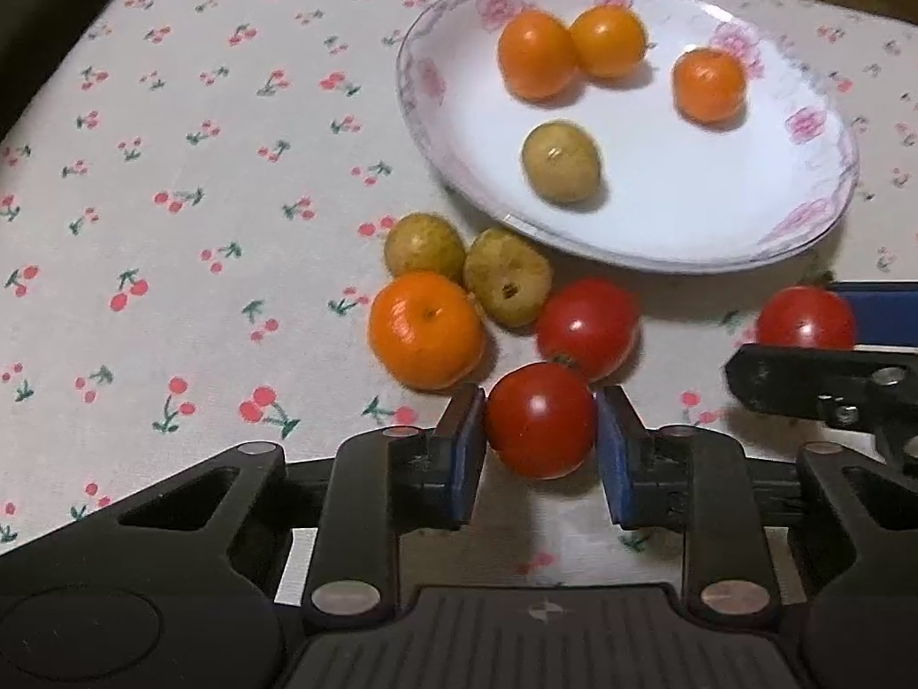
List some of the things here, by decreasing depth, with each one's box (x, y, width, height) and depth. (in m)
- orange tangerine: [570, 5, 77, 75], 0.272 m
- orange tangerine: [672, 49, 74, 75], 0.266 m
- orange tangerine: [497, 11, 80, 90], 0.254 m
- orange tangerine: [367, 271, 119, 120], 0.180 m

